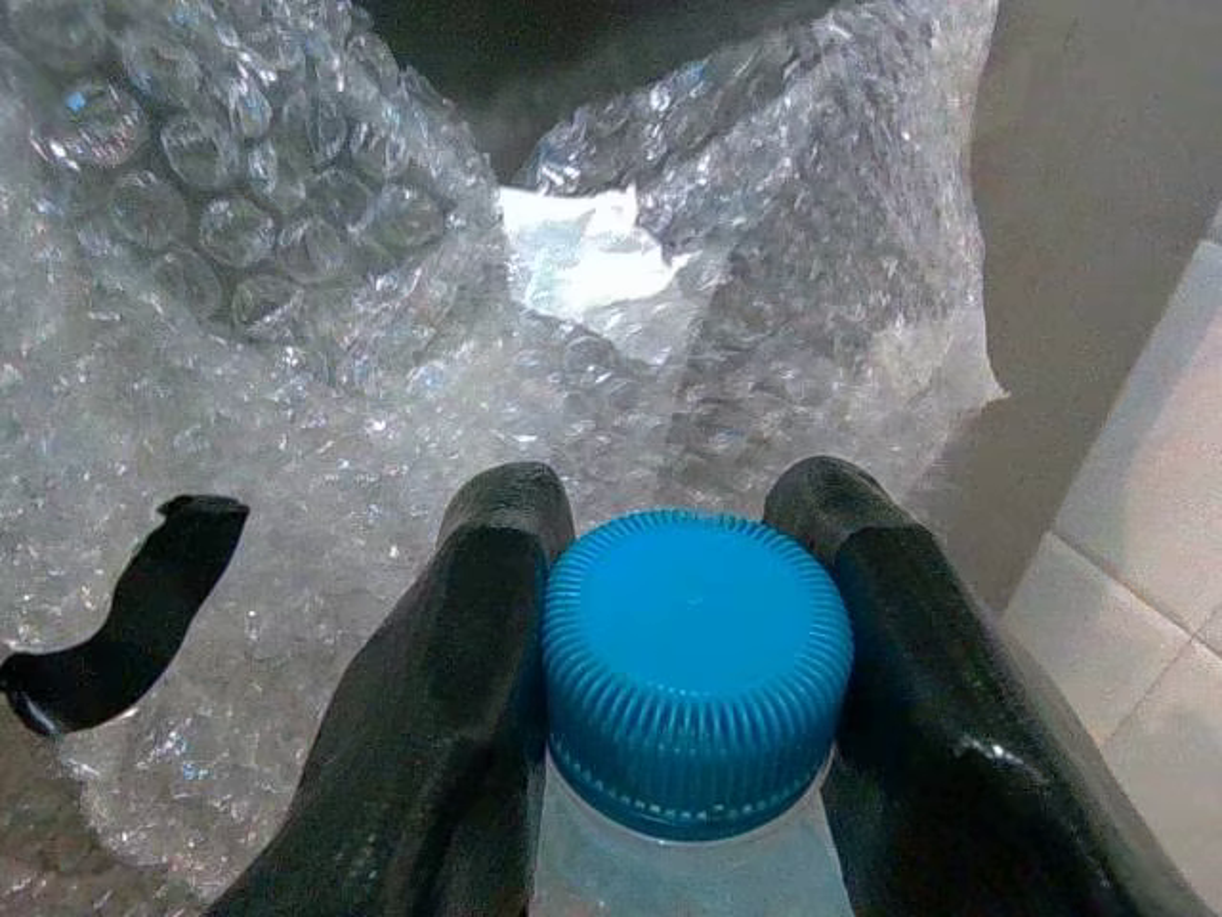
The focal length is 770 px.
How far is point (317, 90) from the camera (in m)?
0.12
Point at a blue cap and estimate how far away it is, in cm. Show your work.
Pixel: (697, 639)
Opposite edges: (697, 514), (697, 839)
Size in pixels = 839 - 514 = 325 px
Actual size ~ 3.0 cm
Depth = focal length * actual size / size in pixels = 770 * 3.0 / 325 = 7.1 cm
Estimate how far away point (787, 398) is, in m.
0.19
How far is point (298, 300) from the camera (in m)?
0.12
